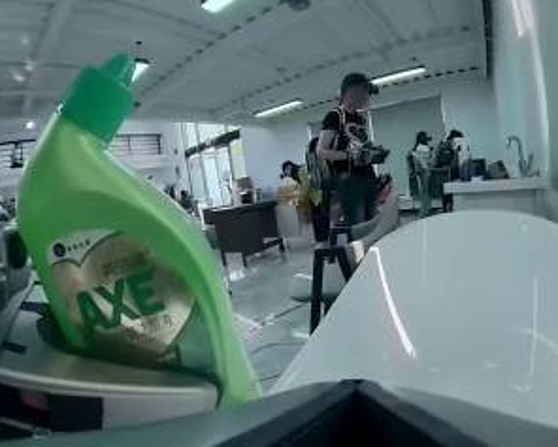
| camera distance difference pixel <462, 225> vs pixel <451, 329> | 4.4 in |
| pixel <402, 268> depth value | 33.2 in |
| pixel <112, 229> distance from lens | 5.3 in |
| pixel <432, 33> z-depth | 122.3 in |
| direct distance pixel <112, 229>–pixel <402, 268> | 34.1 in |
